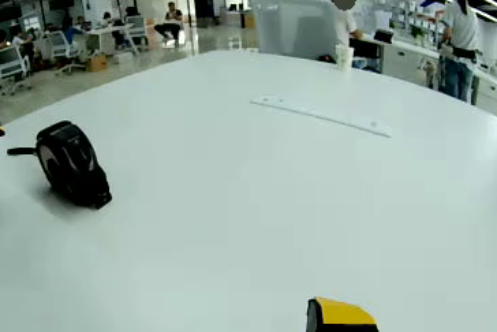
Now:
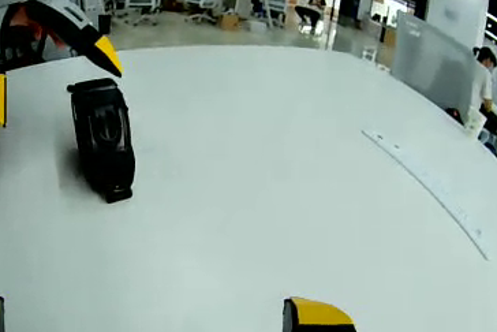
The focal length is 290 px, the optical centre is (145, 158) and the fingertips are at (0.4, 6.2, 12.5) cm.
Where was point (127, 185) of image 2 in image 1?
[107, 191]
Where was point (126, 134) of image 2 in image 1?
[93, 155]
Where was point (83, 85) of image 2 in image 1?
[48, 130]
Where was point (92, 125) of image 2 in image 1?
[68, 153]
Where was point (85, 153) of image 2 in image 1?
[66, 180]
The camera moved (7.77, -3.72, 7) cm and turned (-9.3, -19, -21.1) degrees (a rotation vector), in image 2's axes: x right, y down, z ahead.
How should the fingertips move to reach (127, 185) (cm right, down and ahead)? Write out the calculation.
In image 1: (107, 191)
Lens distortion: small
With the camera's turn undone = (107, 191) rotated by (9.3, 19, 21.1) degrees = (201, 146)
Parallax in x = 201 - 127 = 74 px
Pixels from centre = 201 - 145 = 56 px
Depth = (focal length · move right - pixels from centre · move ahead) / parallax = (290 · 7.77 - 56 · 7) / 74 = (2253.3 - 392) / 74 = 1861.3 / 74 = 25.2 cm
Right of the camera = (x - centre x) · depth / focal length = (127 - 145) · 25.2 / 290 = -1.6 cm
Down from the camera = (y - centre y) · depth / focal length = (185 - 158) · 25.2 / 290 = 2.3 cm
From the fingertips = (right, down, depth) - fingertips = (-1.6, 2.3, 25.2) - (0.4, 6.2, 12.5) = (-2.0, -3.9, 12.7) cm
Between the fingers? no
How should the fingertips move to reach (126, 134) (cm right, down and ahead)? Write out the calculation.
In image 1: (93, 155)
Lens distortion: small
With the camera's turn undone = (93, 155) rotated by (9.3, 19, 21.1) degrees = (202, 107)
Parallax in x = 202 - 126 = 76 px
Pixels from centre = 202 - 145 = 57 px
Depth = (focal length · move right - pixels from centre · move ahead) / parallax = (290 · 7.77 - 57 · 7) / 76 = (2253.3 - 399) / 76 = 1854.3 / 76 = 24.4 cm
Right of the camera = (x - centre x) · depth / focal length = (126 - 145) · 24.4 / 290 = -1.6 cm
Down from the camera = (y - centre y) · depth / focal length = (134 - 158) · 24.4 / 290 = -2.0 cm
From the fingertips = (right, down, depth) - fingertips = (-1.6, -2.0, 24.4) - (0.4, 6.2, 12.5) = (-2.0, -8.2, 11.9) cm
Between the fingers? no
